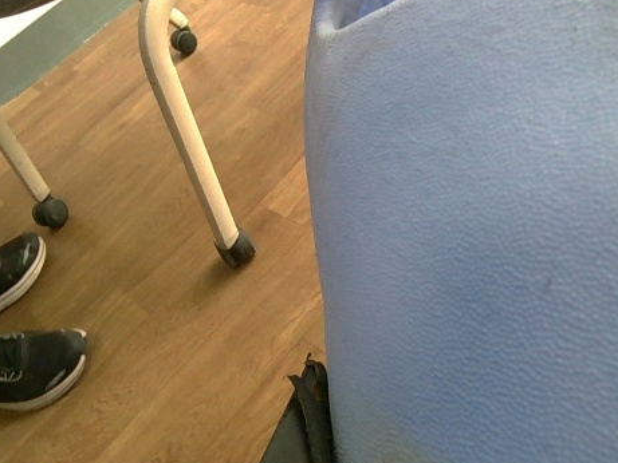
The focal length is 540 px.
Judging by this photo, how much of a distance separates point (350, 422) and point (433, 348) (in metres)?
0.02

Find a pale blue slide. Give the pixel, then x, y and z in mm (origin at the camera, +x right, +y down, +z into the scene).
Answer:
(518,246), at (24, 2, 63)

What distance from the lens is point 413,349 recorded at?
6.6 centimetres

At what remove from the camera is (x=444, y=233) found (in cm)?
6.4

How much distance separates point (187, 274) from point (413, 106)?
75.7 cm

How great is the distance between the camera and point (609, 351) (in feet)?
0.21

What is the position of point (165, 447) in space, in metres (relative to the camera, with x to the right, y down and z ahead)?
(-0.173, 0.261, 0.625)

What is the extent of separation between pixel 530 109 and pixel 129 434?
69.6cm

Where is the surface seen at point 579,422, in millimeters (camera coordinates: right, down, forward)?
(31, 22, 61)

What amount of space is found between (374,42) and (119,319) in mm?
778

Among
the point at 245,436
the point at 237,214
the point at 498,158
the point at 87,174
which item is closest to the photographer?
the point at 498,158

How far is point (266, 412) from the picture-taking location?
0.61 meters

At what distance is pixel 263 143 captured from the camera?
93.7 cm

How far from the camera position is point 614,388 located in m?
0.06

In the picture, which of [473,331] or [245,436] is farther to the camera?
[245,436]

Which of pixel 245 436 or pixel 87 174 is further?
pixel 87 174

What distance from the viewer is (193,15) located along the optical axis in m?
1.39

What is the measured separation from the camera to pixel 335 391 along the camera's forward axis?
2.96 inches
